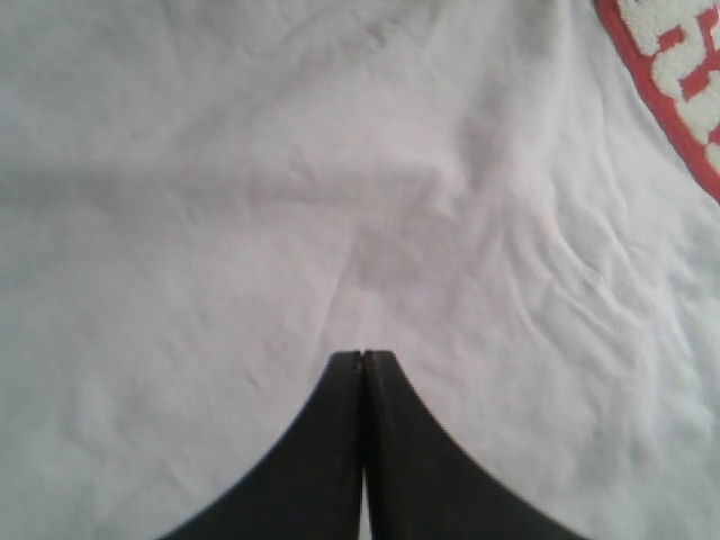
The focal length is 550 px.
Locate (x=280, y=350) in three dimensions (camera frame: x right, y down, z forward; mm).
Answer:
(-25, 34, 178)

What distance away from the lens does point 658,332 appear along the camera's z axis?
22.2 cm

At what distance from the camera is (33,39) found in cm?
18.6

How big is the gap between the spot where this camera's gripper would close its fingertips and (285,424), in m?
0.063

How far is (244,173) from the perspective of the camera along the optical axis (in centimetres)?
19.2

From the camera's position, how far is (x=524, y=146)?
0.230 metres

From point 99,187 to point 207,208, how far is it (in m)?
0.033

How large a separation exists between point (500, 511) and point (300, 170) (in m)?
0.151

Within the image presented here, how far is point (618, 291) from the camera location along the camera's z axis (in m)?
0.222

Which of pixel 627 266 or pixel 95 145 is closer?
pixel 95 145

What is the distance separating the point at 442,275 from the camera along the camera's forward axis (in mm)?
202

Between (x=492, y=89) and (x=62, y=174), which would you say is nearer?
(x=62, y=174)

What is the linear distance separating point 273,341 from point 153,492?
5.3 cm

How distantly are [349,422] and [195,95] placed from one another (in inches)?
5.77

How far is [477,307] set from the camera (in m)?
0.202

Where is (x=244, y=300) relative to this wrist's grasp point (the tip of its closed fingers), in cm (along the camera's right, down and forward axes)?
(-3.8, -1.4, 6.0)

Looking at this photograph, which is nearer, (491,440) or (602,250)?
(491,440)

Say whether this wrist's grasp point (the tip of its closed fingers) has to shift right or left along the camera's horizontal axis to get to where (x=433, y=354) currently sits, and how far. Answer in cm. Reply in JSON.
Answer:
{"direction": "right", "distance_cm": 2.5}

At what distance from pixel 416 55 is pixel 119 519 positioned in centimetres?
19.2

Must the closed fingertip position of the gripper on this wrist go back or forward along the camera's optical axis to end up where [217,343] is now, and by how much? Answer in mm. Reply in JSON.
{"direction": "forward", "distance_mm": 54}

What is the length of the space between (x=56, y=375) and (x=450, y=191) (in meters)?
0.145

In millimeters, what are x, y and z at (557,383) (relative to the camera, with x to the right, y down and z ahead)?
(73, 50, 203)

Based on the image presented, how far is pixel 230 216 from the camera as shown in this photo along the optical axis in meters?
0.186

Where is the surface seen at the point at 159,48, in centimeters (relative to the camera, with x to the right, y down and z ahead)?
(-7.0, -6.9, 19.8)

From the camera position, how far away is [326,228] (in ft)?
0.639
